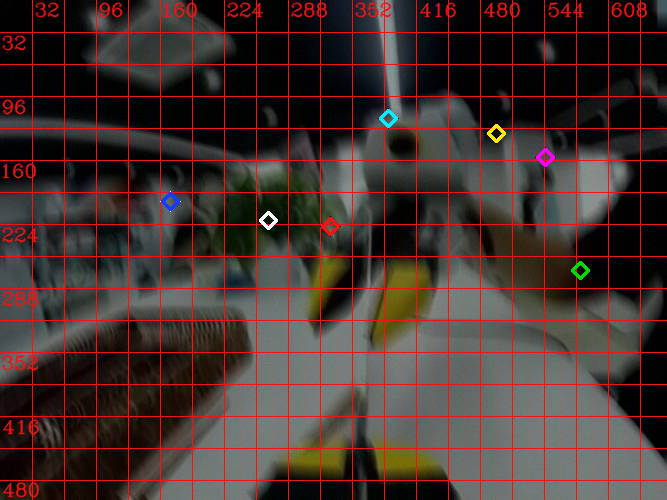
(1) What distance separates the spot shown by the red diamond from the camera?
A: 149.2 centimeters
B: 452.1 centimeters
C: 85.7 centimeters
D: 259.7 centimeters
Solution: C: 85.7 centimeters
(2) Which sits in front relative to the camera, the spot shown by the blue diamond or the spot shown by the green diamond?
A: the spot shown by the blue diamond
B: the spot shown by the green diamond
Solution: B: the spot shown by the green diamond
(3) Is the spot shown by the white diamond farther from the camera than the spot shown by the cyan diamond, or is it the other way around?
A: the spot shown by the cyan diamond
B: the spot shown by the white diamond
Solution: B: the spot shown by the white diamond
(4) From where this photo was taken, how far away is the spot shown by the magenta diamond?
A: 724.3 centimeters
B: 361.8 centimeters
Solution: B: 361.8 centimeters
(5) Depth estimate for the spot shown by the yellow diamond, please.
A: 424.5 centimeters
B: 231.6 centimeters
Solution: A: 424.5 centimeters
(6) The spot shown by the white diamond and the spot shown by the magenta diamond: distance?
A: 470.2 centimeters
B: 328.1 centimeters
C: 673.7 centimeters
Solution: A: 470.2 centimeters
